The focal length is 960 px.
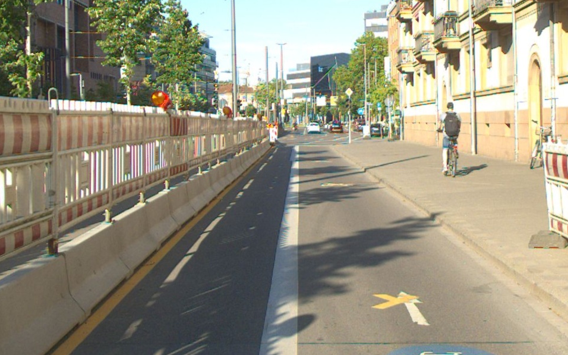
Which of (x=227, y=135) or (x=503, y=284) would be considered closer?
(x=503, y=284)

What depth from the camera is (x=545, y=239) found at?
10637 millimetres

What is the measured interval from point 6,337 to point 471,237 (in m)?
7.45

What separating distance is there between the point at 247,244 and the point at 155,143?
6.23 feet

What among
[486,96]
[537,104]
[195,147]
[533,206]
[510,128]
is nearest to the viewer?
[533,206]

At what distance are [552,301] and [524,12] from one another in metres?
22.0

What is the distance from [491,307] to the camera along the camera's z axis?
7641 mm

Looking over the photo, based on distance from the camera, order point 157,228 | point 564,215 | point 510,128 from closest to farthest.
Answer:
point 564,215
point 157,228
point 510,128

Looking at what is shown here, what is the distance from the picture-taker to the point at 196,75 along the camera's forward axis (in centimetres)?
3716

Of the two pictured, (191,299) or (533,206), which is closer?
(191,299)

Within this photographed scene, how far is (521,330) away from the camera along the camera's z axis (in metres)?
6.91

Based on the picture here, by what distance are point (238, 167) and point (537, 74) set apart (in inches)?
363

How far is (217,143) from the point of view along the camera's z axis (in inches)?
839

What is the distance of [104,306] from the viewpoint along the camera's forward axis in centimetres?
780

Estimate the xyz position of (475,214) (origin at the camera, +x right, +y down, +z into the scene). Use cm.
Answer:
(282, 52, 1405)

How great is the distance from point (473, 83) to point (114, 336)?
103 feet

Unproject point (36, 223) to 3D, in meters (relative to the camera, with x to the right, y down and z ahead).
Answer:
(-1.71, 0.30, 6.76)

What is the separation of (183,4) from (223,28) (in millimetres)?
26897

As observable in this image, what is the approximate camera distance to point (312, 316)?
731cm

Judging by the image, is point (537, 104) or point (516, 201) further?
point (537, 104)

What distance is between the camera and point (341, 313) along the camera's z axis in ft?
24.9

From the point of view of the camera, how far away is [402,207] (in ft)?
53.7

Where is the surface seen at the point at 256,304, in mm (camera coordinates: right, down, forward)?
(-223, 984, 7959)
